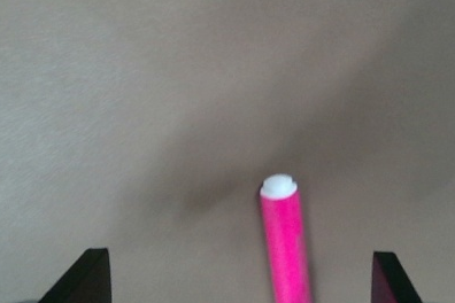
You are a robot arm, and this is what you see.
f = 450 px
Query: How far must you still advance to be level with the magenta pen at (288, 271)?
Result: 1 inch.
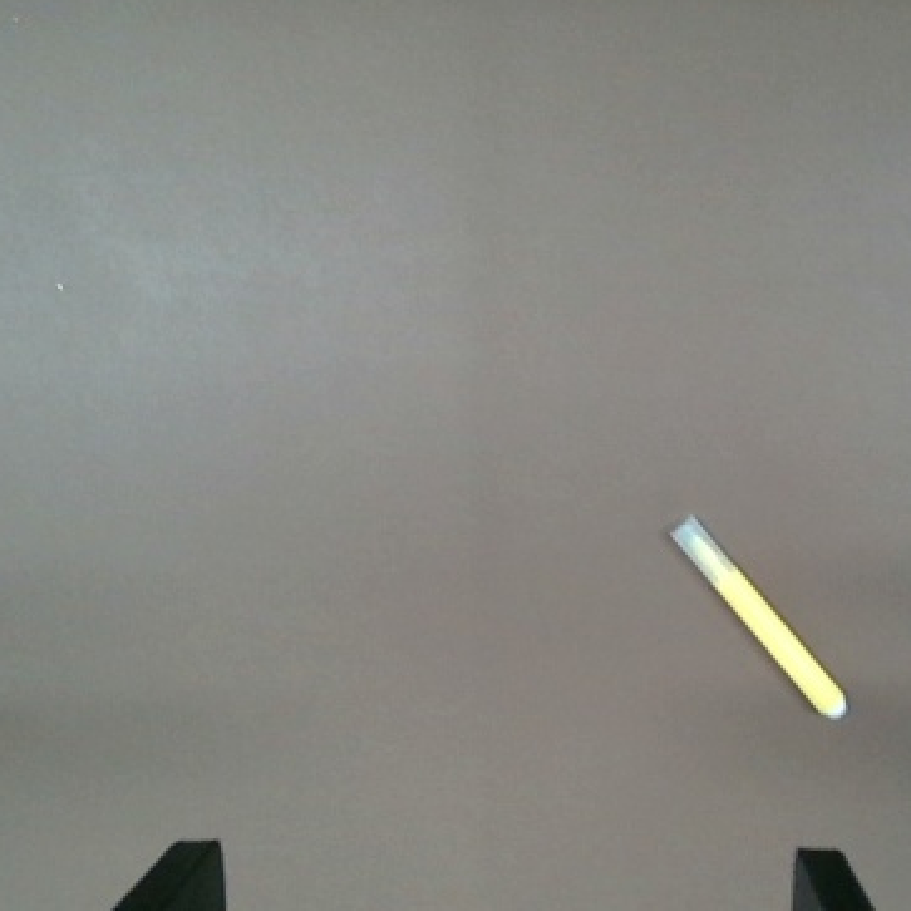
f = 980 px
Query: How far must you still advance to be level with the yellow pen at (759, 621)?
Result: 13 inches.
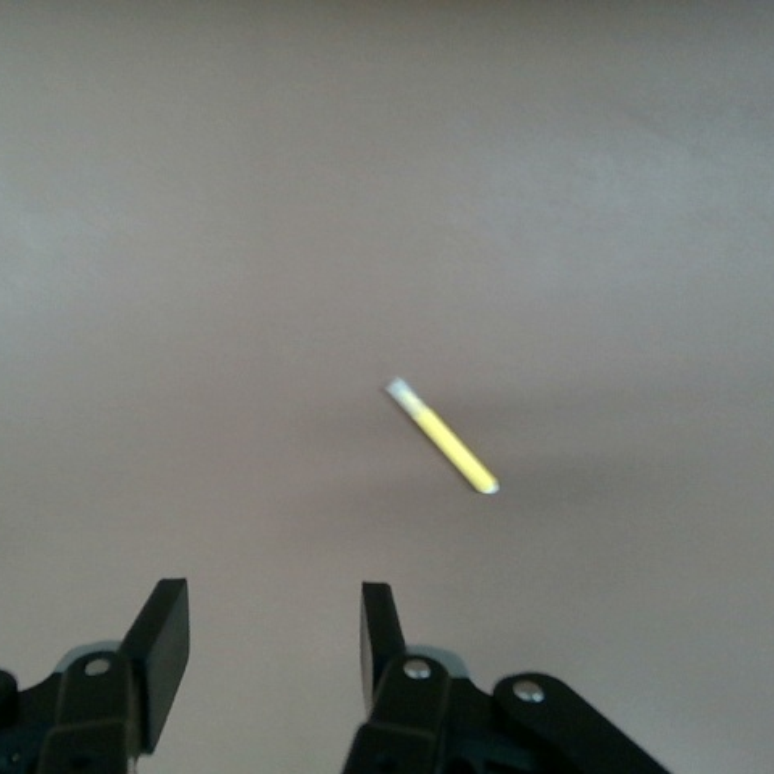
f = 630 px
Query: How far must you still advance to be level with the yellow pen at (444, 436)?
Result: 14 inches.
